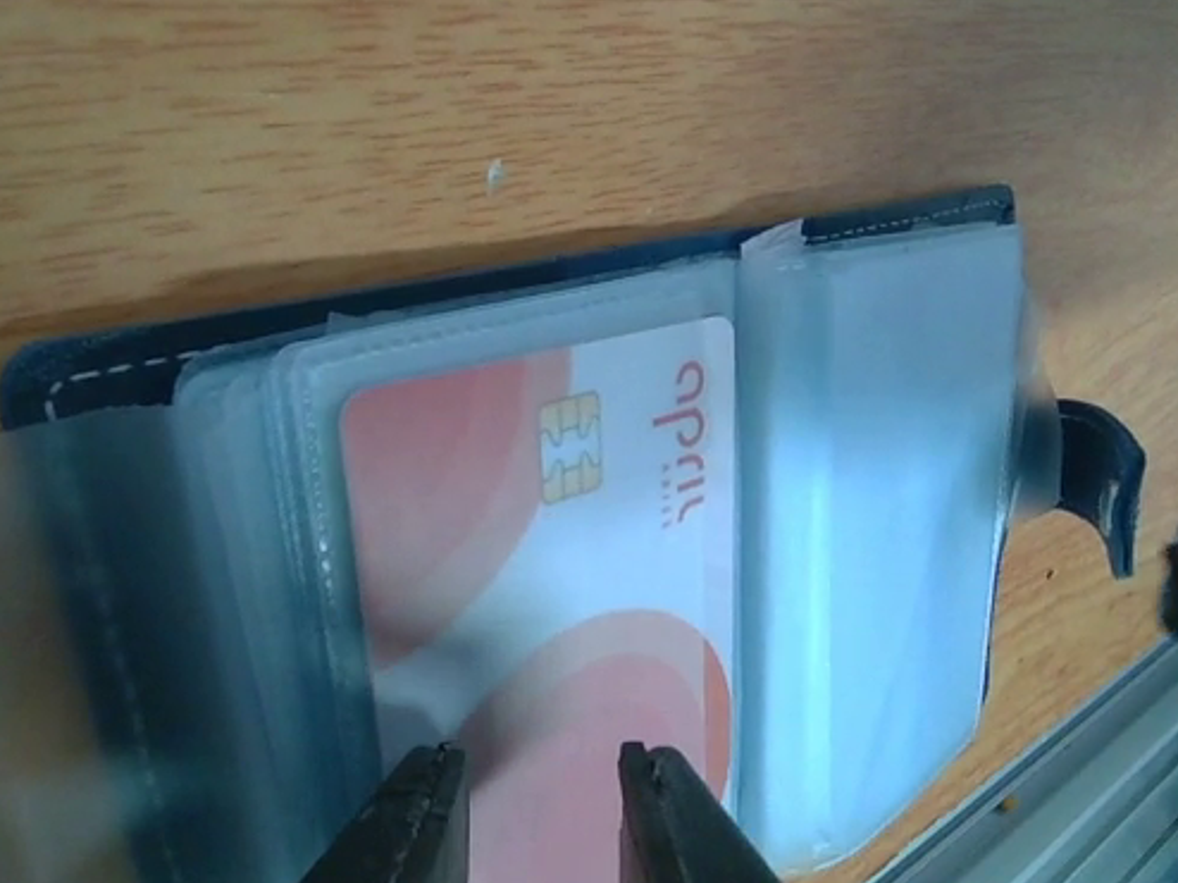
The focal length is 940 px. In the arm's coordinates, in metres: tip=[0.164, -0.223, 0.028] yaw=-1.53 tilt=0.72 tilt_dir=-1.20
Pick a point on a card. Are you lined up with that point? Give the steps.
Card: pixel (542, 497)
Spot straight below the gripper: (495, 763)
Offset right in the image ≈ 0.006 m
Offset up in the image ≈ 0.029 m
Image right, in the arm's axes = (cos(yaw), sin(yaw)) = (cos(-1.53), sin(-1.53)) = (0.041, -0.999)
Image up, in the arm's axes = (-sin(yaw), cos(yaw)) = (0.999, 0.041)
Move = offset right × image right + offset up × image up = 0.006 × (0.041, -0.999) + 0.029 × (0.999, 0.041) = (0.029, -0.005) m
New position = tip + move = (0.164, -0.223) + (0.029, -0.005) = (0.193, -0.228) m
Distance to move = √(0.029² + (-0.005)²) = 0.029 m
Lined up (within 0.02 m)? 0.029 ≥ 0.02, so no
